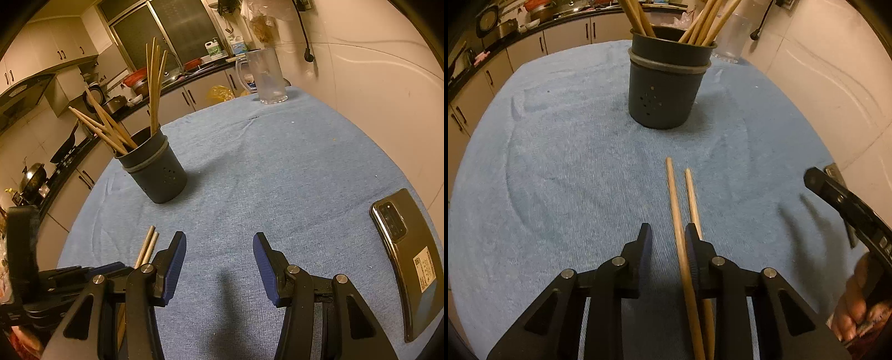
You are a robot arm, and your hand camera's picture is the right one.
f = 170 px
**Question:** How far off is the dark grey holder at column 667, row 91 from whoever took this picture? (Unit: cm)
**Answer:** 13.7 centimeters

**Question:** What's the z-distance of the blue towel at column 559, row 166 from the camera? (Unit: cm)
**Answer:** 14.0 centimeters

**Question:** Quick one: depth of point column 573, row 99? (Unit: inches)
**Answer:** 7.4 inches

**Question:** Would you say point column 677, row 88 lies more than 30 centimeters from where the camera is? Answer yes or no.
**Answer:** no

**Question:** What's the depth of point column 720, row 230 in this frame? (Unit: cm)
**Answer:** 13.6 centimeters

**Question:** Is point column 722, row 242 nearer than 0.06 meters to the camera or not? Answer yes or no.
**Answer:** no

